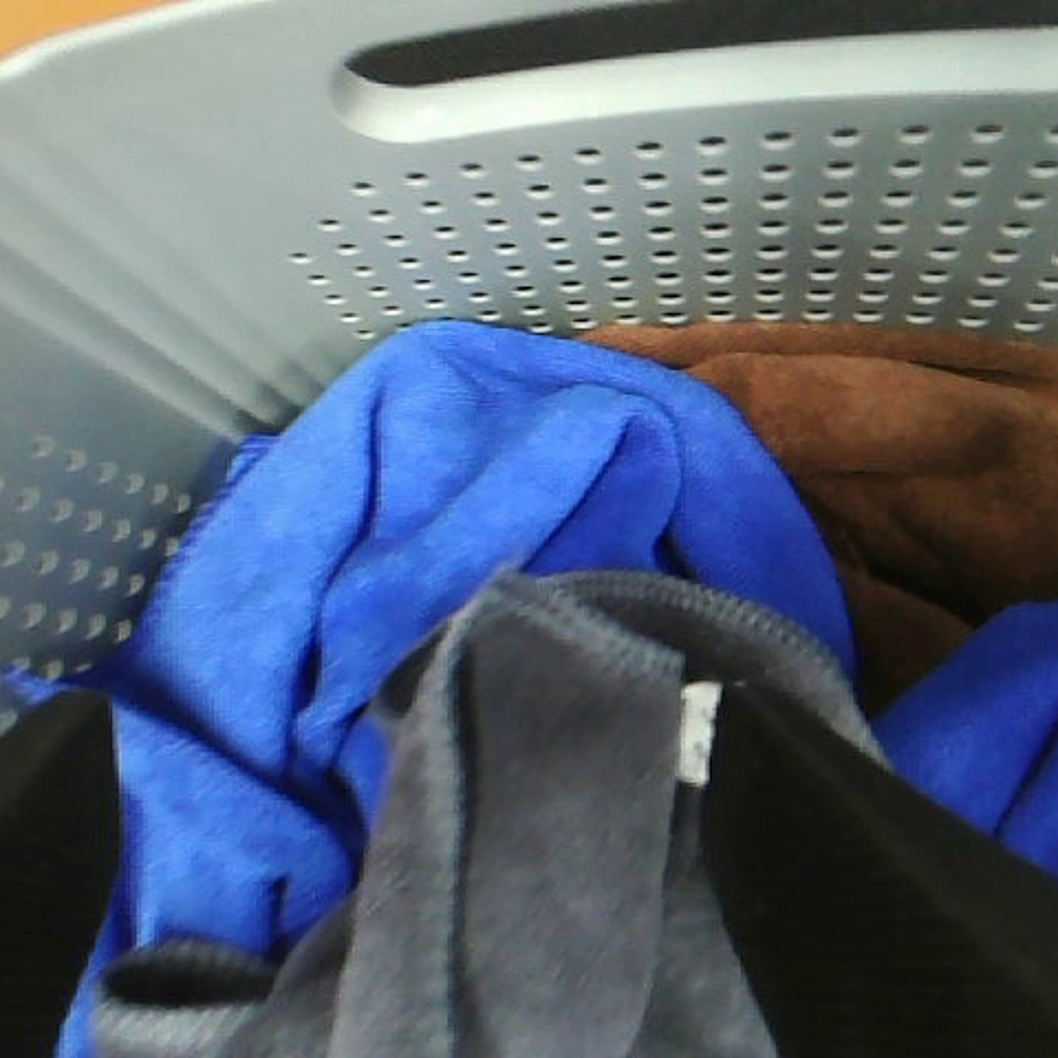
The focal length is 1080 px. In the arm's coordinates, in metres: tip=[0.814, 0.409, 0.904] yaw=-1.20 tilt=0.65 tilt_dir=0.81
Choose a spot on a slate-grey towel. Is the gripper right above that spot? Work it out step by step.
Slate-grey towel: pixel (554, 847)
Where the gripper would land: (461, 759)
Offset right in the picture ≈ 0.011 m
Offset up in the picture ≈ -0.011 m
Picture right, in the arm's axes = (cos(yaw), sin(yaw)) = (cos(-1.20), sin(-1.20)) = (0.362, -0.932)
Picture up, in the arm's axes = (-sin(yaw), cos(yaw)) = (0.932, 0.362)
Move = offset right * picture right + offset up * picture up = 0.011 * (0.362, -0.932) + (-0.011) * (0.932, 0.362) = (-0.006, -0.014) m
Target = tip + move = (0.814, 0.409) + (-0.006, -0.014) = (0.808, 0.395) m
Length of the move = sqrt((-0.006)^2 + (-0.014)^2) = 0.015 m
Lined up (within 0.02 m)? 0.015 < 0.02, so yes
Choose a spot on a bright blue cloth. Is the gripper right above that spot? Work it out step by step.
Bright blue cloth: pixel (437, 508)
Where the gripper would land: (461, 759)
Offset right in the picture ≈ -0.021 m
Offset up in the picture ≈ 0.048 m
Picture right, in the arm's axes = (cos(yaw), sin(yaw)) = (cos(-1.20), sin(-1.20)) = (0.362, -0.932)
Picture up, in the arm's axes = (-sin(yaw), cos(yaw)) = (0.932, 0.362)
Move = offset right * picture right + offset up * picture up = -0.021 * (0.362, -0.932) + 0.048 * (0.932, 0.362) = (0.037, 0.037) m
Target = tip + move = (0.814, 0.409) + (0.037, 0.037) = (0.851, 0.446) m
Length of the move = sqrt(0.037^2 + 0.037^2) = 0.052 m
Lined up (within 0.02 m)? 0.052 >= 0.02, so no
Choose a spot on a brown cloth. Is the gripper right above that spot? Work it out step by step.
Brown cloth: pixel (898, 463)
Where the gripper would land: (461, 759)
Offset right in the picture ≈ 0.070 m
Offset up in the picture ≈ 0.060 m
Picture right, in the arm's axes = (cos(yaw), sin(yaw)) = (cos(-1.20), sin(-1.20)) = (0.362, -0.932)
Picture up, in the arm's axes = (-sin(yaw), cos(yaw)) = (0.932, 0.362)
Move = offset right * picture right + offset up * picture up = 0.070 * (0.362, -0.932) + 0.060 * (0.932, 0.362) = (0.081, -0.044) m
Target = tip + move = (0.814, 0.409) + (0.081, -0.044) = (0.895, 0.365) m
Length of the move = sqrt(0.081^2 + (-0.044)^2) = 0.092 m
Lined up (within 0.02 m)? 0.092 >= 0.02, so no
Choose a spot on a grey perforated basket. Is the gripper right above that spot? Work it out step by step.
Grey perforated basket: pixel (124, 287)
Where the gripper would land: (461, 759)
Offset right in the picture ≈ -0.074 m
Offset up in the picture ≈ 0.086 m
Picture right, in the arm's axes = (cos(yaw), sin(yaw)) = (cos(-1.20), sin(-1.20)) = (0.362, -0.932)
Picture up, in the arm's axes = (-sin(yaw), cos(yaw)) = (0.932, 0.362)
Move = offset right * picture right + offset up * picture up = -0.074 * (0.362, -0.932) + 0.086 * (0.932, 0.362) = (0.053, 0.100) m
Target = tip + move = (0.814, 0.409) + (0.053, 0.100) = (0.867, 0.509) m
Length of the move = sqrt(0.053^2 + 0.100^2) = 0.113 m
Lined up (within 0.02 m)? 0.113 >= 0.02, so no
